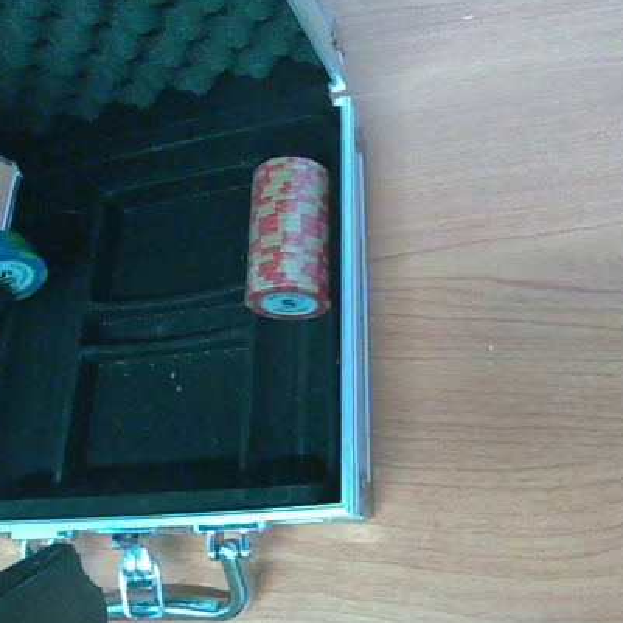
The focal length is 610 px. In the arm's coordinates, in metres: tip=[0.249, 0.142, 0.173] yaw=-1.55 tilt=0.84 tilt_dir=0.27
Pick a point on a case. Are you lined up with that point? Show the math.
Case: at (140, 409)
Spot straight below the gripper: (488, 586)
Error right in the picture ~ -0.169 m
Error up in the picture ~ 0.083 m
Picture right, in the arm's axes = (cos(yaw), sin(yaw)) = (cos(-1.55), sin(-1.55)) = (0.021, -1.000)
Picture up, in the arm's axes = (-sin(yaw), cos(yaw)) = (1.000, 0.021)
Move = error right * picture right + error up * picture up = -0.169 * (0.021, -1.000) + 0.083 * (1.000, 0.021) = (0.079, 0.171) m
New position = tip + move = (0.249, 0.142) + (0.079, 0.171) = (0.328, 0.313) m
Distance to move = sqrt(0.079**2 + 0.171**2) = 0.188 m
Lined up (within 0.02 m)? 0.188 >= 0.02, so no
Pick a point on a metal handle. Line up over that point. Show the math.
Metal handle: at (143, 597)
Spot straight below the gripper: (488, 586)
Error right in the picture ~ -0.149 m
Error up in the picture ~ -0.007 m
Picture right, in the arm's axes = (cos(yaw), sin(yaw)) = (cos(-1.55), sin(-1.55)) = (0.021, -1.000)
Picture up, in the arm's axes = (-sin(yaw), cos(yaw)) = (1.000, 0.021)
Move = error right * picture right + error up * picture up = -0.149 * (0.021, -1.000) + (-0.007) * (1.000, 0.021) = (-0.010, 0.149) m
New position = tip + move = (0.249, 0.142) + (-0.010, 0.149) = (0.239, 0.291) m
Distance to move = sqrt((-0.010)**2 + 0.149**2) = 0.149 m
Lined up before the move (within 0.02 m)? 0.149 >= 0.02, so no
